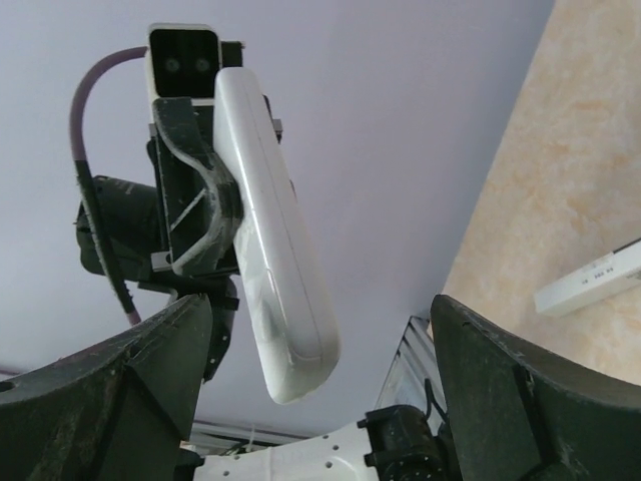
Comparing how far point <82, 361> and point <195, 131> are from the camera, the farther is point <195, 131>.
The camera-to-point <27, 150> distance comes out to 62 centimetres.
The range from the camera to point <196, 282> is 33 centimetres.
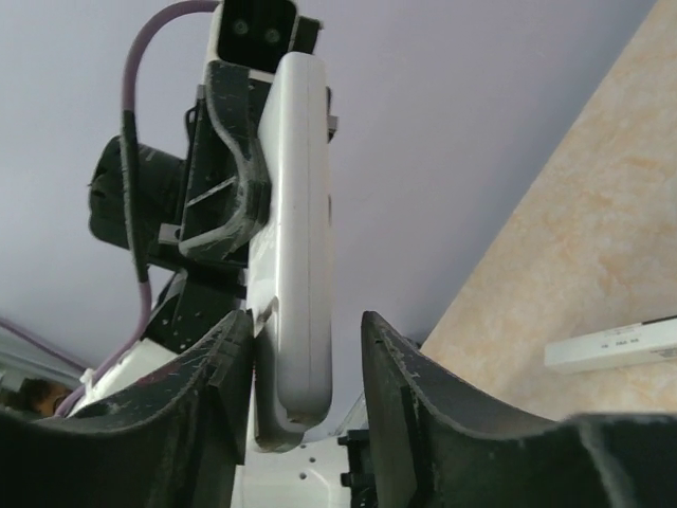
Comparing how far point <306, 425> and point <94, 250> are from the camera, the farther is point <94, 250>.
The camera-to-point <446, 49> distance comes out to 63 centimetres.
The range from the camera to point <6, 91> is 57 centimetres.
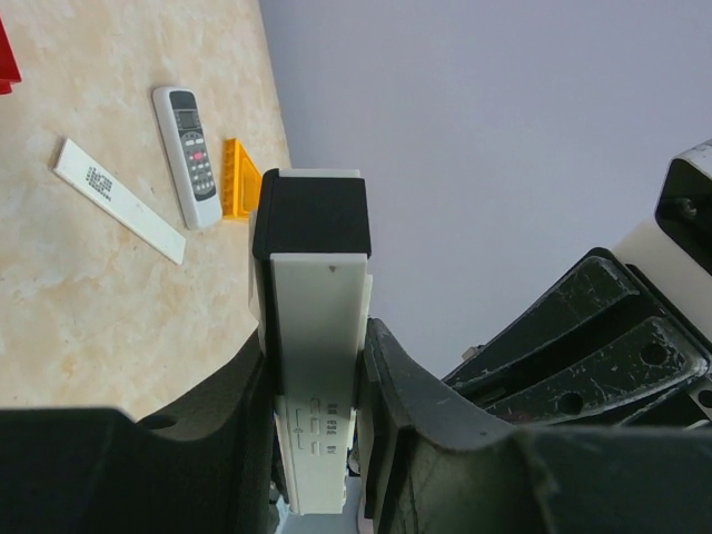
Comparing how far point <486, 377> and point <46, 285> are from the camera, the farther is point <46, 285>.
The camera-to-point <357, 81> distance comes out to 77 centimetres.
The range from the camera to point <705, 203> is 17 centimetres.
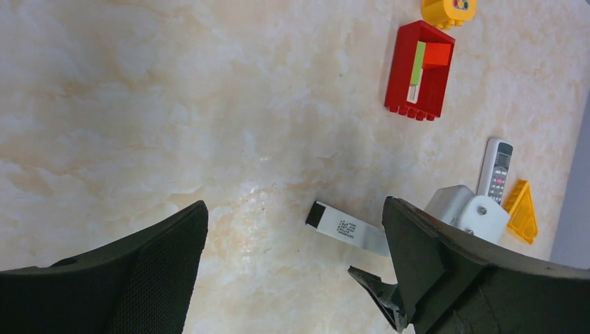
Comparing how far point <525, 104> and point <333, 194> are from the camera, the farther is point <525, 104>.
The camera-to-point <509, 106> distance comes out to 50 centimetres.
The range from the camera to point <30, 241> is 21 centimetres.
